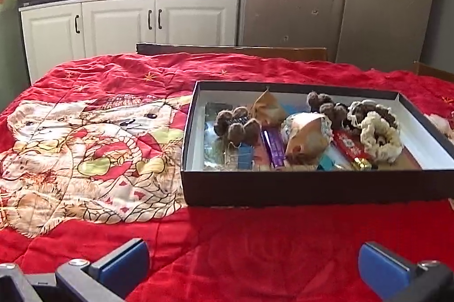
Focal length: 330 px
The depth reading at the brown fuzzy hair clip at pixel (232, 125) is 0.36 m.
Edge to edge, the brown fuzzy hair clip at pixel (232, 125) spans 0.05 m.
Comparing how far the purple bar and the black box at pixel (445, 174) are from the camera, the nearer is the black box.
